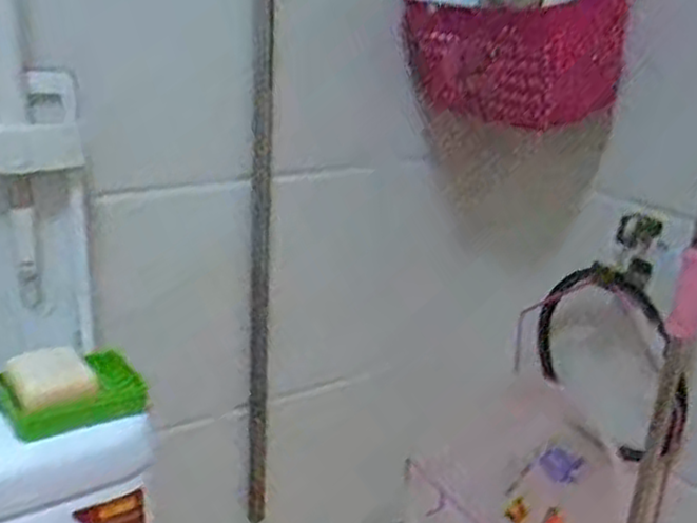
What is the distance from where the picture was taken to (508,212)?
1.091 meters

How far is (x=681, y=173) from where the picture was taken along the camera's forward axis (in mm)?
852

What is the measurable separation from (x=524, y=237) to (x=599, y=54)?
31.4 centimetres

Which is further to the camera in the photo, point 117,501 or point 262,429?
point 262,429

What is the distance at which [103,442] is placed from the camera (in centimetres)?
73.0

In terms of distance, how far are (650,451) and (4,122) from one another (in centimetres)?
78.4

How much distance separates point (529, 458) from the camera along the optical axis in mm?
1065

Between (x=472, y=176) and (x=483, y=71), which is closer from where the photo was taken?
(x=483, y=71)

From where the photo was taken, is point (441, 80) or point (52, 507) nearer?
point (52, 507)

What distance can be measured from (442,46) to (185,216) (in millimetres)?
375

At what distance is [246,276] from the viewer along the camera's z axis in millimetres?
1036

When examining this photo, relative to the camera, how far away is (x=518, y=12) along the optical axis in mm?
876

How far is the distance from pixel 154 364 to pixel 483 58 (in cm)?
57.6

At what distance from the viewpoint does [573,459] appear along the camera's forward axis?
3.409ft

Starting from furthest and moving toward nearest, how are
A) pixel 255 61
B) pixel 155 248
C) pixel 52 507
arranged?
pixel 155 248, pixel 255 61, pixel 52 507

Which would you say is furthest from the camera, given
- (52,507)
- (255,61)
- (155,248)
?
(155,248)

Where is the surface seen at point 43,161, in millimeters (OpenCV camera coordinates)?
(-284, -92, 782)

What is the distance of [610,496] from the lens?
101.7 cm

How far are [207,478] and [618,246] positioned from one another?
2.038 feet

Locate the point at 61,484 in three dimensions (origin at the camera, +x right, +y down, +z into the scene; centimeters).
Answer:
(-24.9, 19.4, 71.5)

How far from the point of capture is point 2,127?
76.0cm

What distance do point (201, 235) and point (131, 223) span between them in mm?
100

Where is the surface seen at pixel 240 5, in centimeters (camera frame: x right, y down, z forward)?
(-12.1, -28.6, 94.8)
